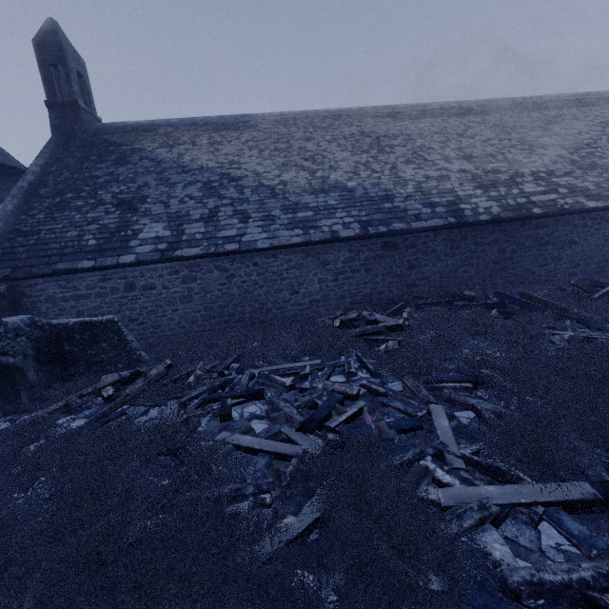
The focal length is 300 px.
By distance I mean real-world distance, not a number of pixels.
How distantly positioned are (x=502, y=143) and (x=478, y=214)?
5998 mm

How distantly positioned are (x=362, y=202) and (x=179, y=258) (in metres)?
6.43

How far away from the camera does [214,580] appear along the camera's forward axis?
2.36 metres

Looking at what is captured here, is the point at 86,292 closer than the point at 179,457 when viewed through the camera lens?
No

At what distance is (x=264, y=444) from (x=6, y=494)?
3.18 m

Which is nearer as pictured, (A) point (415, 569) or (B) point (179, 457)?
(A) point (415, 569)

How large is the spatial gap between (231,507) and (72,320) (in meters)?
6.22

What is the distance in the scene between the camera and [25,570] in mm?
2684

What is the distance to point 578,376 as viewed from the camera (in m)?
4.95

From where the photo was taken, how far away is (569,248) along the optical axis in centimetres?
1118

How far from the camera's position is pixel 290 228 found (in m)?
9.93

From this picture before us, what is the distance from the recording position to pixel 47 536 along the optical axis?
3.13m

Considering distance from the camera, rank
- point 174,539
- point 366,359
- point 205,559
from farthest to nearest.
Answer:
point 366,359 > point 174,539 > point 205,559

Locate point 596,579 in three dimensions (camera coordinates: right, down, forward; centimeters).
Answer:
(211, 199, 220)

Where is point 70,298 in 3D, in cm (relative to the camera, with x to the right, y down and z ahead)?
(-700, -19, 912)

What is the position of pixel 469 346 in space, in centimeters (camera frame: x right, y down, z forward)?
(348, 89, 641)

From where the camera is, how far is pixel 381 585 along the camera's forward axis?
7.73 ft

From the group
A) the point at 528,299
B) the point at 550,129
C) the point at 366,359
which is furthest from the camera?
the point at 550,129

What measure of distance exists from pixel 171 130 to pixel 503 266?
585 inches

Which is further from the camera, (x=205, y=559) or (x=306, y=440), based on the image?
(x=306, y=440)

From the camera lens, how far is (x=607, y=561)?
2.31m

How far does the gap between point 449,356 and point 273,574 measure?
5004 millimetres

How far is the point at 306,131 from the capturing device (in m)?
13.9
